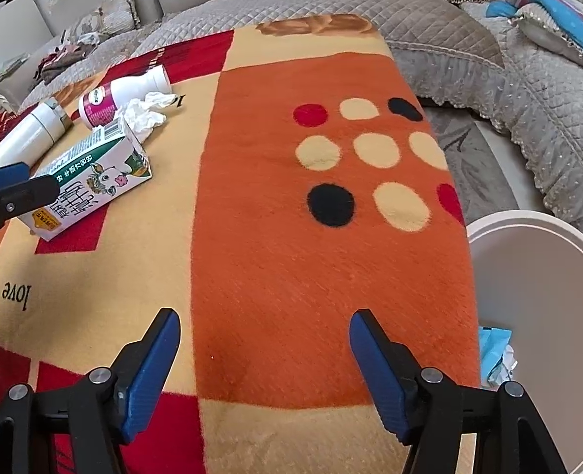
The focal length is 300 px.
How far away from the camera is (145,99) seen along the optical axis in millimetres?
258

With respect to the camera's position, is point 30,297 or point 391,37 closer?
point 30,297

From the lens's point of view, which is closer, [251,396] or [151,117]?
[251,396]

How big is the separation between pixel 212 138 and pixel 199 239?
0.332 ft

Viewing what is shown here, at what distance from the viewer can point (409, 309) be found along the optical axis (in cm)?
13.7

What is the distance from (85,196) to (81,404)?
7.49 inches

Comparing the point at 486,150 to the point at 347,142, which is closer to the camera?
the point at 347,142

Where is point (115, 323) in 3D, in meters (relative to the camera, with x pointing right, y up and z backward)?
(-0.104, -0.052, -0.154)

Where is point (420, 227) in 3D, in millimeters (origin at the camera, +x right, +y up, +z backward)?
(73, 5, -161)

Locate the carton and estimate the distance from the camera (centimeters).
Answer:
(95, 188), 19.6 centimeters

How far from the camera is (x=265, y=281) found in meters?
0.16

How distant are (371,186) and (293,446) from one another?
14.8 cm

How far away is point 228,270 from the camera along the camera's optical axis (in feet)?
0.54

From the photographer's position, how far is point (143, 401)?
0.230 ft

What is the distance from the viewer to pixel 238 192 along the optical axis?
0.20 meters

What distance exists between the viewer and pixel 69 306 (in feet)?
0.54

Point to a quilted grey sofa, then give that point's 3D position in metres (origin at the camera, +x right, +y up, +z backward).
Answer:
[307, 10], at (0.071, 0.718, -0.773)

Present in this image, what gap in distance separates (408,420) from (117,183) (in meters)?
0.23

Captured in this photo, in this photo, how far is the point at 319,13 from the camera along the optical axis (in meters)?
0.76
